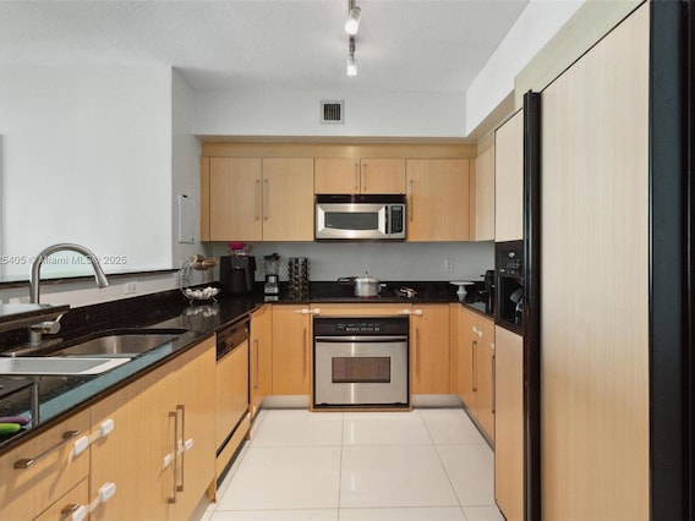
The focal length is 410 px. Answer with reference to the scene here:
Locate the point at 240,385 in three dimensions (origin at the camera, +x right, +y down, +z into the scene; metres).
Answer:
(-0.65, 0.77, 2.52)

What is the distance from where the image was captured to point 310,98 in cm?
327

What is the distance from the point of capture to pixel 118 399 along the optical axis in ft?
3.91

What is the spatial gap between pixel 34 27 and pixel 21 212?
1166mm

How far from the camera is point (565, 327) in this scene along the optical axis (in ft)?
4.06

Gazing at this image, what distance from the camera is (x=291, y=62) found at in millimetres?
2802

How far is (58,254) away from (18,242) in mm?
296

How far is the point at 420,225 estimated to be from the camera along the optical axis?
3.45 meters

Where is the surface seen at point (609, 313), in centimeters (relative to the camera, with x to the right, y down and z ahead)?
(67, 14, 102)

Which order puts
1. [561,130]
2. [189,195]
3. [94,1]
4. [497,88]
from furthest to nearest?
1. [189,195]
2. [497,88]
3. [94,1]
4. [561,130]

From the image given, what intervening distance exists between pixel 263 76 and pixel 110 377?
8.17 ft

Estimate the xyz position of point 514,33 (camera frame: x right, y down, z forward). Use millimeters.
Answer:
(951, -1289, 2287)

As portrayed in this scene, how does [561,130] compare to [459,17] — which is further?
[459,17]

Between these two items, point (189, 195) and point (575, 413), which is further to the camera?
point (189, 195)

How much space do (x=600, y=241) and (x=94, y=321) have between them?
216cm

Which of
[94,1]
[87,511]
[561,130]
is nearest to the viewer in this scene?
[87,511]

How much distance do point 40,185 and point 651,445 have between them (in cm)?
349

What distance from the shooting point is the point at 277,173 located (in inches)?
136

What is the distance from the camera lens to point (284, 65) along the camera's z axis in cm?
284

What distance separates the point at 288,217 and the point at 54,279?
1888 mm

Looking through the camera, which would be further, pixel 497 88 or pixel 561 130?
pixel 497 88

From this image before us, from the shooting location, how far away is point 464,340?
3.03 metres

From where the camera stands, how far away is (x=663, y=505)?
85cm
